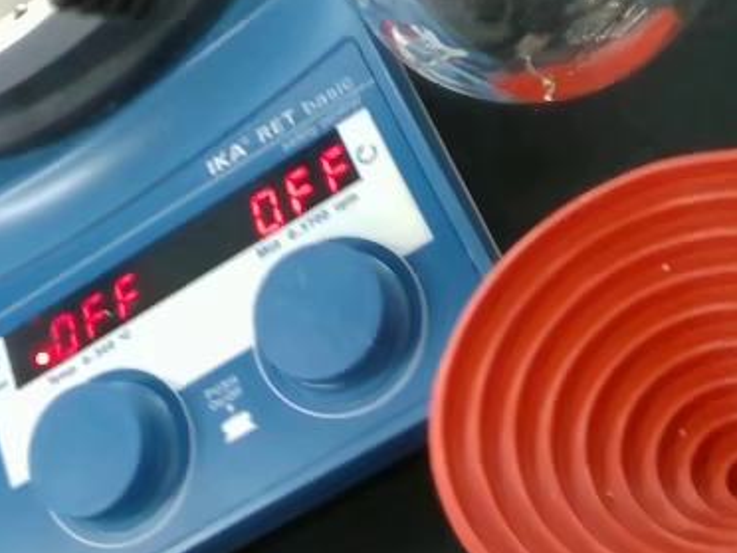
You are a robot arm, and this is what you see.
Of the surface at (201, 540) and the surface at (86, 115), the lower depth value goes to the surface at (201, 540).
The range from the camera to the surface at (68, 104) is 330 millimetres.
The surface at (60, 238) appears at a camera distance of 310 millimetres.
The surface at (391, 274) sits 254 millimetres from the camera.
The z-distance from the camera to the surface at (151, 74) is 332 millimetres.
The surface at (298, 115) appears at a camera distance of 296 millimetres.
